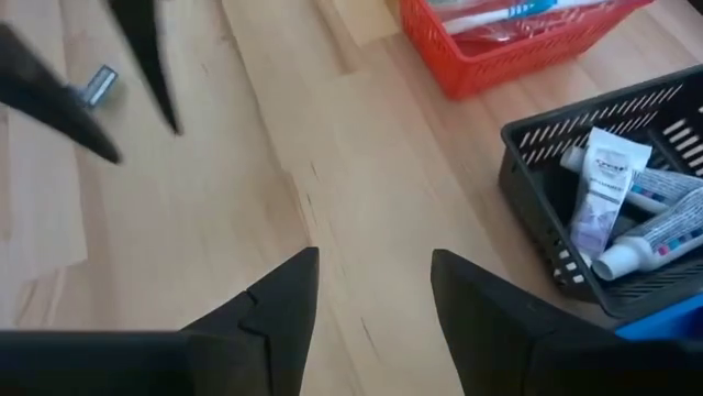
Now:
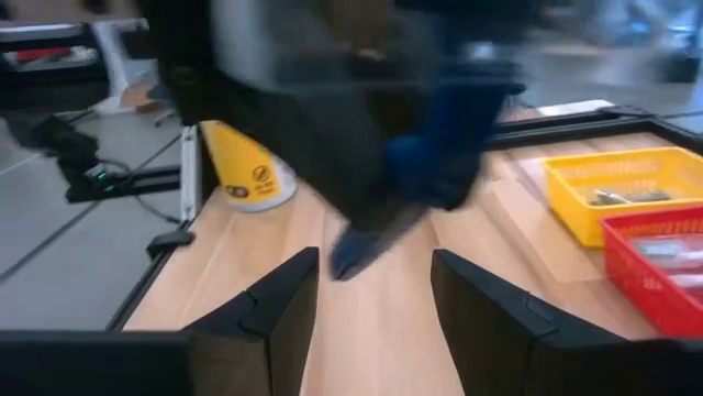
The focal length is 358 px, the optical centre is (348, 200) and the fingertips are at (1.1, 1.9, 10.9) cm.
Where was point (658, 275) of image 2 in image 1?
[435, 25]
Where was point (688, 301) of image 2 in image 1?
[454, 50]
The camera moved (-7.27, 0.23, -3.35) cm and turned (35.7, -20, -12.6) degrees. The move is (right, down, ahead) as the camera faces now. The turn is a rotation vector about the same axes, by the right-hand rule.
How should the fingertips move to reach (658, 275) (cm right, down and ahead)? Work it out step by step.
Same point in image 1: (435, 25)
Lens distortion: small
With the camera's turn undone = (435, 25) rotated by (-35.7, 20, 12.6) degrees = (590, 293)
Parallax in x = 590 - 658 = -68 px
Pixels from centre = 590 - 348 = 242 px
Depth = (focal length × move right - pixels from centre × move ahead) / parallax = (358 × (-7.27) - 242 × (-3.35)) / (-68) = (-2602.66 - (-810.7)) / (-68) = -1791.96 / (-68) = 26.4 cm
Right of the camera ≈ 23.2 cm
Down from the camera ≈ 5.6 cm
Offset = (right, down, depth) - fingertips = (23.2, 5.6, 26.4) - (1.1, 1.9, 10.9) = (22.1, 3.7, 15.5) cm
Would closing now pinch that exact spot? no
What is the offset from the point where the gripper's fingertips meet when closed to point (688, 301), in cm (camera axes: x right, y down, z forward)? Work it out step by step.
Same point in image 1: (454, 50)
Lens distortion: small
With the camera's turn undone = (454, 50) rotated by (-35.7, 20, 12.6) degrees = (617, 324)
Parallax in x = 617 - 688 = -71 px
Pixels from centre = 617 - 348 = 269 px
Depth = (focal length × move right - pixels from centre × move ahead) / parallax = (358 × (-7.27) - 269 × (-3.35)) / (-71) = (-2602.66 - (-901.15)) / (-71) = -1701.51 / (-71) = 24.0 cm
Right of the camera ≈ 23.0 cm
Down from the camera ≈ 6.8 cm
Offset = (right, down, depth) - fingertips = (23.0, 6.8, 24.0) - (1.1, 1.9, 10.9) = (21.9, 4.9, 13.1) cm
Would closing now pinch that exact spot? no
